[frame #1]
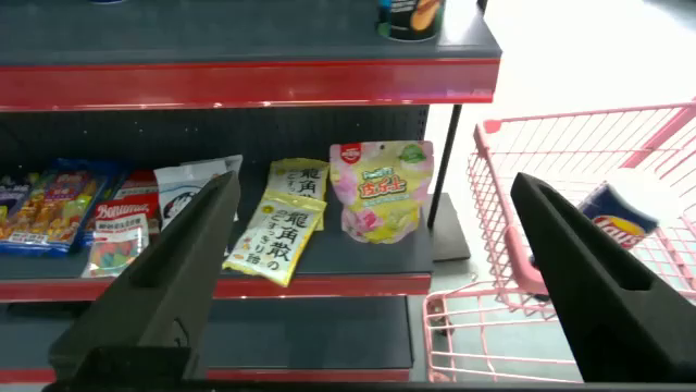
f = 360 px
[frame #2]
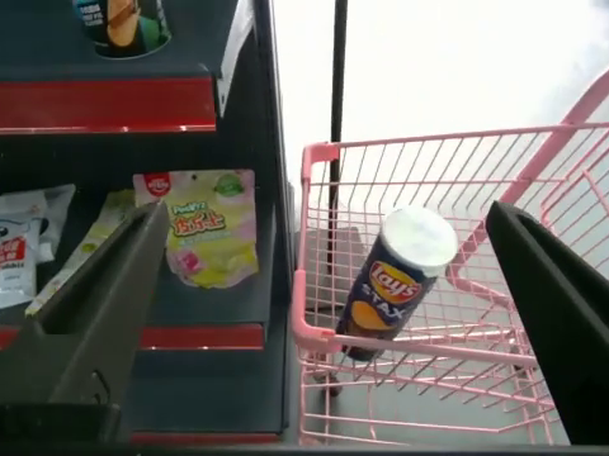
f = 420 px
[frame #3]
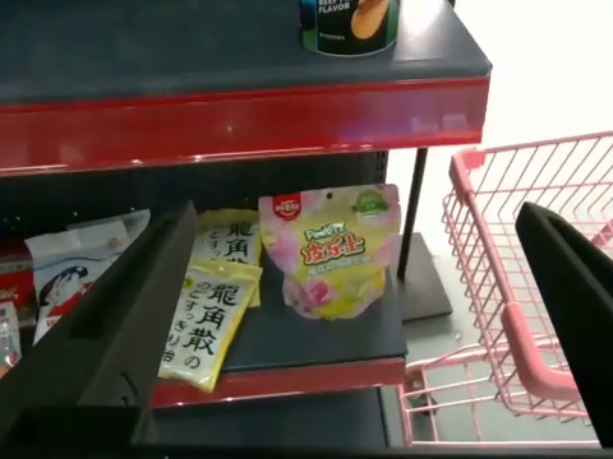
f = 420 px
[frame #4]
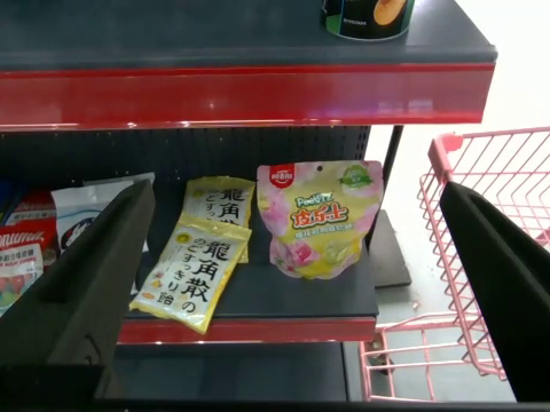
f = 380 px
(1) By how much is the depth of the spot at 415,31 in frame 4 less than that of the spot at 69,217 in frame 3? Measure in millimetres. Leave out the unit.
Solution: 464
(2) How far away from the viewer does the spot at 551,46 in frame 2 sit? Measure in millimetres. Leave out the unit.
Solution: 2430
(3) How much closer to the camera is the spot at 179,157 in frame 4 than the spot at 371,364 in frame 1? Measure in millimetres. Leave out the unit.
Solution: 209
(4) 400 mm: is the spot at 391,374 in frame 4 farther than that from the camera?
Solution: Yes.
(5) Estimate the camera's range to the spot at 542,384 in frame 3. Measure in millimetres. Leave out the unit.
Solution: 323
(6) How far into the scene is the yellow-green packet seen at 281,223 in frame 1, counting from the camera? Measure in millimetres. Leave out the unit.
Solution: 686
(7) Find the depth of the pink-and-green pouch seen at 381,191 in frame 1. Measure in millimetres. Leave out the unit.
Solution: 603
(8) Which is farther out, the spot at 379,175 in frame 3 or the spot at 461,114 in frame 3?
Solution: spot at 379,175 in frame 3
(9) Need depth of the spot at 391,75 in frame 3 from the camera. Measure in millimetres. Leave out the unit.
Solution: 243
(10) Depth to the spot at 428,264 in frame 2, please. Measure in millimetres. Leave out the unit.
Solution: 349
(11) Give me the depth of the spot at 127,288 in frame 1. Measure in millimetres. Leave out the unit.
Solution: 73
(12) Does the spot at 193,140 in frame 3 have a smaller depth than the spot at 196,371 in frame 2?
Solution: Yes.
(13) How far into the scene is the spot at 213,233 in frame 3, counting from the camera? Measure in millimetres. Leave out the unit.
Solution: 694
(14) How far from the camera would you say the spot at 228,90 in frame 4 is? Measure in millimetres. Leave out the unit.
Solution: 254
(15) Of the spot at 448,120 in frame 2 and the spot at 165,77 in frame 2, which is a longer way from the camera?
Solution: spot at 448,120 in frame 2
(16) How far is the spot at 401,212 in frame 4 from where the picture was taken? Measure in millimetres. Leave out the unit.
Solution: 1320
